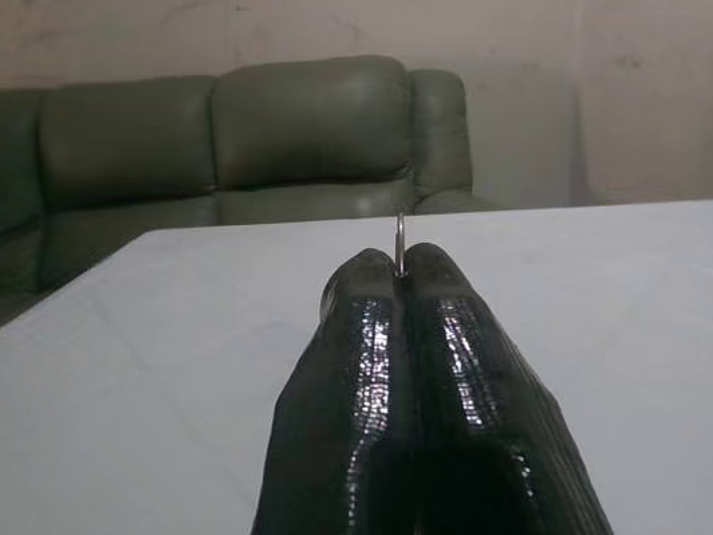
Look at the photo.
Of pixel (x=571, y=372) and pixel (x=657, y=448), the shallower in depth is pixel (x=657, y=448).
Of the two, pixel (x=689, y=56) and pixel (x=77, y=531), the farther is pixel (x=689, y=56).
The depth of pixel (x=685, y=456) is 26.9 centimetres.
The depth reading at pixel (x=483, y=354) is 6.7 centimetres.
